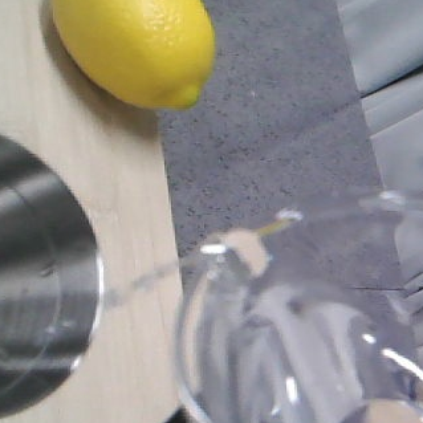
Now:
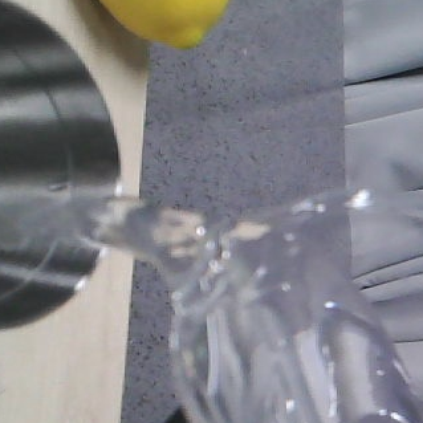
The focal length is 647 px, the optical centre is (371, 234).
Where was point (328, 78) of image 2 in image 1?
[342, 96]
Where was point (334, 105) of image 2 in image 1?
[354, 120]
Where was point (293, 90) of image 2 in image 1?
[310, 117]
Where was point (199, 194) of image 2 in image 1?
hidden
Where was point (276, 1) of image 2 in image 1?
[273, 37]
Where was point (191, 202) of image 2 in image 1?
hidden
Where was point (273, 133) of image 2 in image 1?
[299, 162]
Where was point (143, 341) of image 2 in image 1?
hidden
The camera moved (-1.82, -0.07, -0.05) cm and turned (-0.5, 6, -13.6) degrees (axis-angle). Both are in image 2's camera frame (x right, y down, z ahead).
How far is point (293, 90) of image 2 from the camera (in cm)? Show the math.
Match in image 1: (310, 117)
Lens distortion: small
Corrected for the turn = (310, 117) rotated by (0.5, -6, 13.6) degrees = (272, 90)
Shift in x = 272 - 293 = -21 px
Pixels from centre = 272 - 371 = -99 px
Depth = (focal length * move right - pixels from centre * move ahead) / shift = (647 * (-1.82) - (-99) * (-0.05)) / (-21) = (-1177.54 - 4.95) / (-21) = -1182.49 / (-21) = 56.3 cm
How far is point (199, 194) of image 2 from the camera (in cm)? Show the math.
Match in image 1: hidden, so can't triangulate
Depth by eye ~ 41.3 cm
